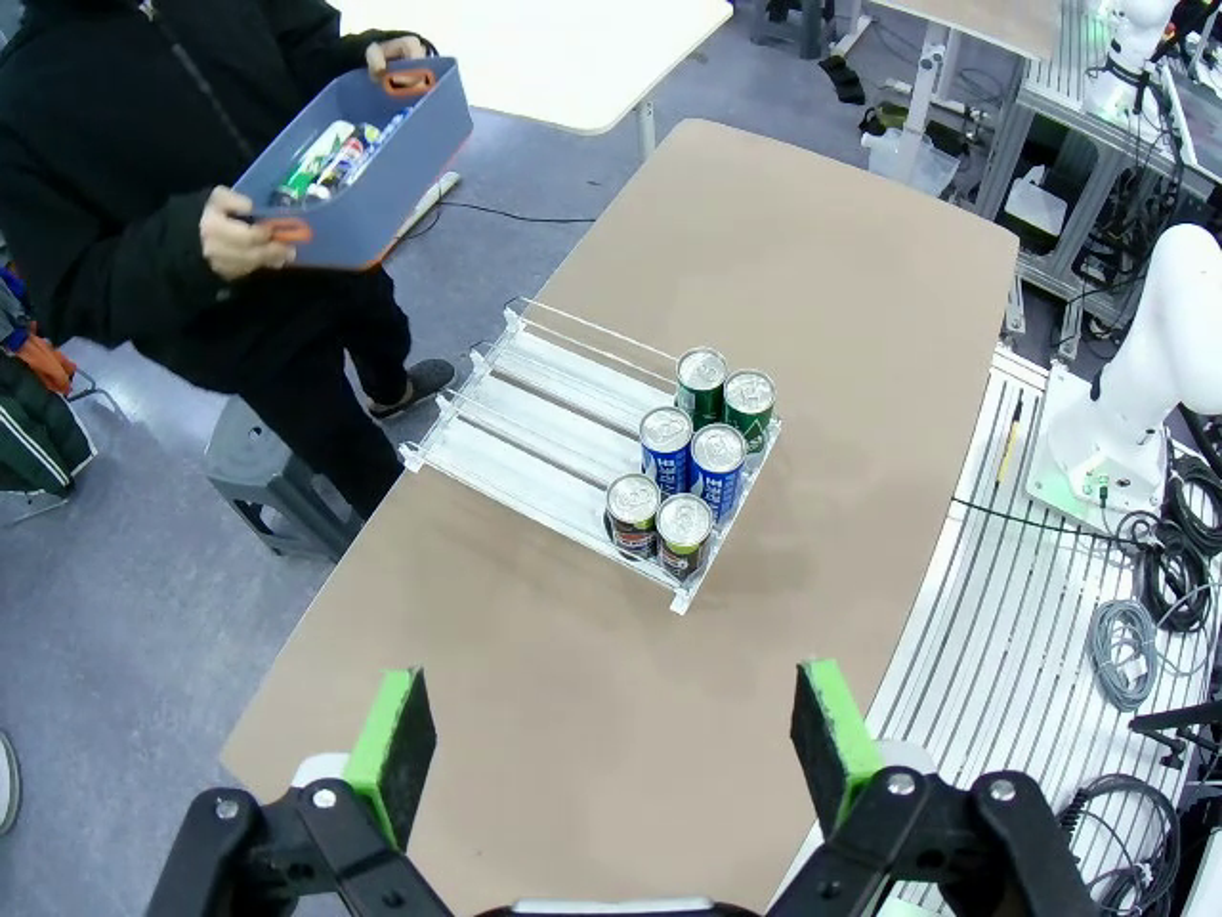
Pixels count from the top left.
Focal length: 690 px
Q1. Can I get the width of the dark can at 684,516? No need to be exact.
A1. 5 cm.

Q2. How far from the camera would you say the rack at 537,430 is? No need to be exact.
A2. 82 cm.

